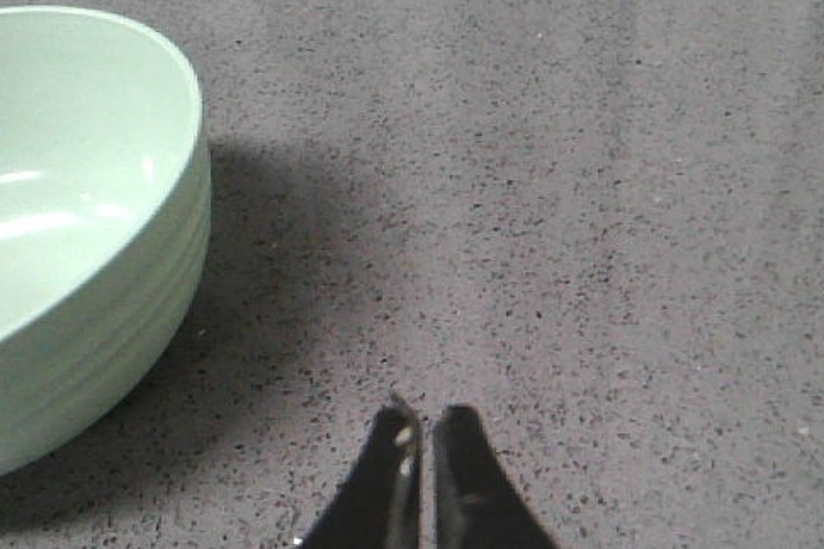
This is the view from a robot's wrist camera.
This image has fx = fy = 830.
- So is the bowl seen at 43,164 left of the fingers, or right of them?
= left
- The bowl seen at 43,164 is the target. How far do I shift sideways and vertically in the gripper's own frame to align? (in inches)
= left by 6.2, down by 1.0
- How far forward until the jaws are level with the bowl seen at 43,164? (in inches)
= 9.8
